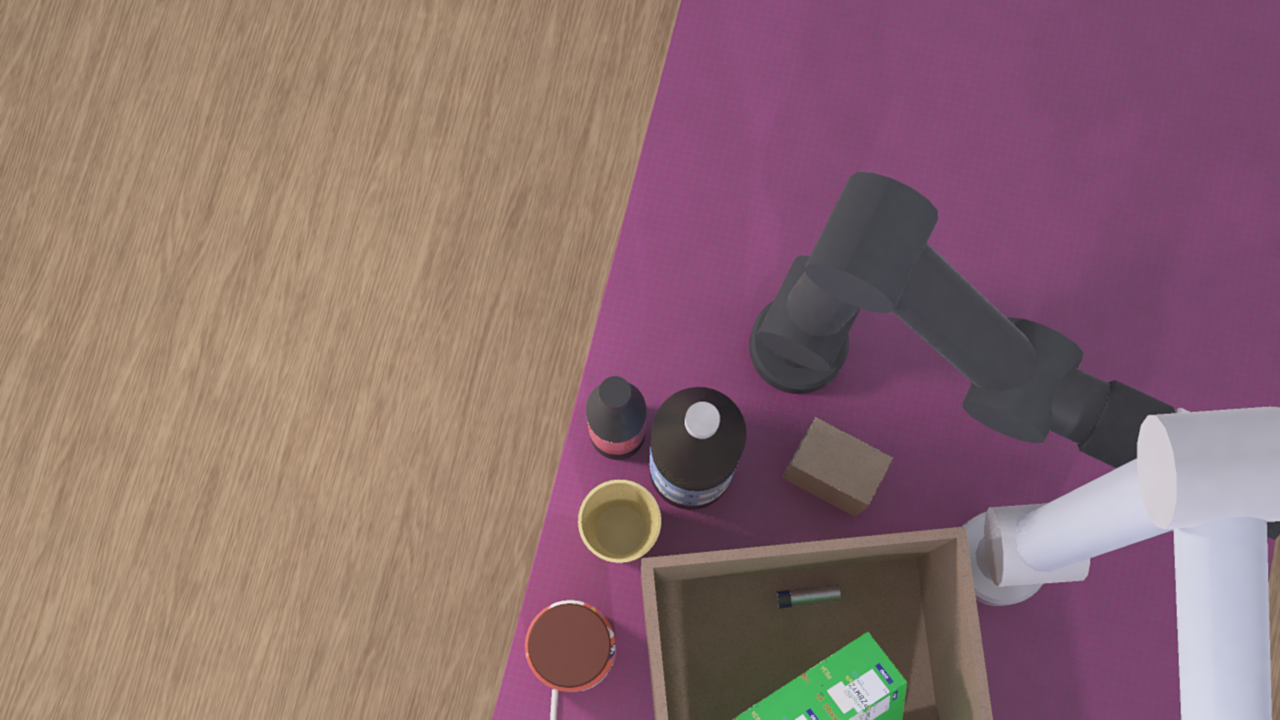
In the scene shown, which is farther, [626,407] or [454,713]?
[454,713]

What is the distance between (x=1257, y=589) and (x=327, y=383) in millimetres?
1720

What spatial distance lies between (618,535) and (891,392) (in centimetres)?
33.2

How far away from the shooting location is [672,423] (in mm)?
1434

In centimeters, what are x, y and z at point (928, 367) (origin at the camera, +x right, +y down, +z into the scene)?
(31.2, 0.8, 171.9)

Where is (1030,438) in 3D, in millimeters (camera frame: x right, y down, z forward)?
(353, 71, 1436)

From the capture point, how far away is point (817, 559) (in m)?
1.553

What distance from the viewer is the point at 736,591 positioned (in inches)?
65.55

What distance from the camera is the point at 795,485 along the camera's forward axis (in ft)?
5.549

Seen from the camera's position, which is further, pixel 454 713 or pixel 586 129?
pixel 586 129

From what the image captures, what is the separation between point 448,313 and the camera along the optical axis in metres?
2.521

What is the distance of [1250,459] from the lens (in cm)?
100.0

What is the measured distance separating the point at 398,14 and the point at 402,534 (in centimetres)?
86.0

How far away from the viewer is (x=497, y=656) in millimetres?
2409

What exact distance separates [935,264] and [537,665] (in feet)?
1.860

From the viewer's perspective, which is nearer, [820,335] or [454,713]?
[820,335]

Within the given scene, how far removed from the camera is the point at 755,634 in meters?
1.656
